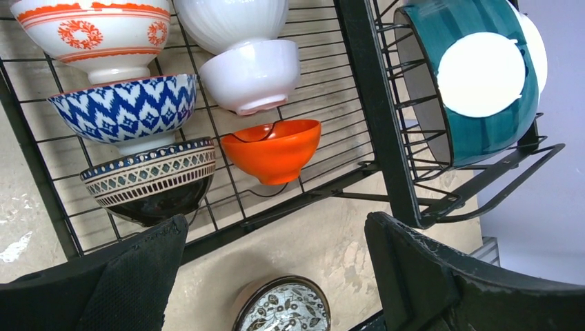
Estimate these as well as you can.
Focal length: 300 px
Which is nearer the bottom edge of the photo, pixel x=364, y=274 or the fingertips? Pixel x=364, y=274.
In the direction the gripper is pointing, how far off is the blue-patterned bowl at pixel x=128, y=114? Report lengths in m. Around 0.094 meters.
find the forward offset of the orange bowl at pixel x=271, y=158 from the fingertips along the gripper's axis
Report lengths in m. Around 0.123 meters.
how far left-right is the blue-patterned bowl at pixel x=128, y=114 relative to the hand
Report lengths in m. Left 0.116 meters.
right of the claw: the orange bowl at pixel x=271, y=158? No.
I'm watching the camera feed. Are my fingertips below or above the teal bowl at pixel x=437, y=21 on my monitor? Below.
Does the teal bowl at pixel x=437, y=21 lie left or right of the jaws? Right.
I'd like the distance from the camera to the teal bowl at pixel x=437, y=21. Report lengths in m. Around 0.159 meters.
